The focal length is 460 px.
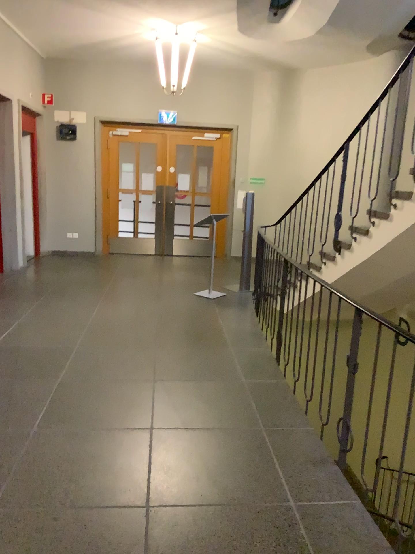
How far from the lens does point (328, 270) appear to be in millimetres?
4559

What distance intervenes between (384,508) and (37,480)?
64.0 inches

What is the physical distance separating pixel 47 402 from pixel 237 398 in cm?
126

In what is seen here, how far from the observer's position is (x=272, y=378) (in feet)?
11.6

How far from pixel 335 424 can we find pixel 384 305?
87.3 inches

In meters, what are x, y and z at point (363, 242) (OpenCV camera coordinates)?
(1.36, -0.25, 3.99)

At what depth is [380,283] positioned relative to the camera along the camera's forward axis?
432cm

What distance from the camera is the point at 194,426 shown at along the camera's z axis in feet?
9.14

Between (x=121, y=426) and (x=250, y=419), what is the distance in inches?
31.7

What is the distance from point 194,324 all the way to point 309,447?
2187 mm

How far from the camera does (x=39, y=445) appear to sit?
250cm

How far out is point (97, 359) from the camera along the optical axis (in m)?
3.68

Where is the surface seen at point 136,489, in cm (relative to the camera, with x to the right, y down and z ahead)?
(-34, 105, 220)

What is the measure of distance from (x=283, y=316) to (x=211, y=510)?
2.03 m

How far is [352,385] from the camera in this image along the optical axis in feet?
7.80

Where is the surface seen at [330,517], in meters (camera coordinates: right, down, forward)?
(0.56, 1.12, 2.09)

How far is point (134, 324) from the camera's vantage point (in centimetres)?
452

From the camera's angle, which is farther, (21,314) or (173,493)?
(21,314)

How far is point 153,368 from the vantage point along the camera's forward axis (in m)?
3.59
